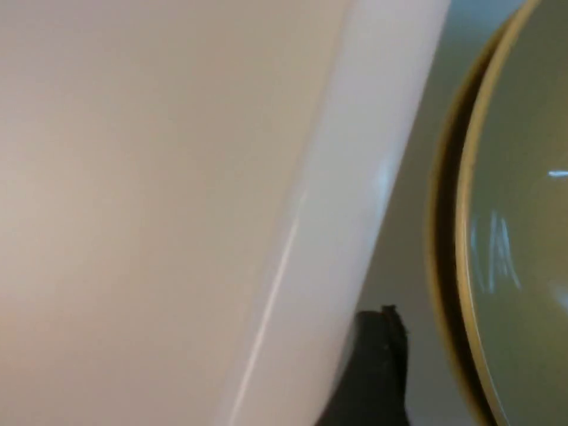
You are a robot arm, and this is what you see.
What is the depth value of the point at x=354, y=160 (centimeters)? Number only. 11.9
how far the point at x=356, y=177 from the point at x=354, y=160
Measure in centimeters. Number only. 0.4
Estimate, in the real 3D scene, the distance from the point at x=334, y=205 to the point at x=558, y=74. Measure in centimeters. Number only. 13.1
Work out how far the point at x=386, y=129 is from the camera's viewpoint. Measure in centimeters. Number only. 12.0
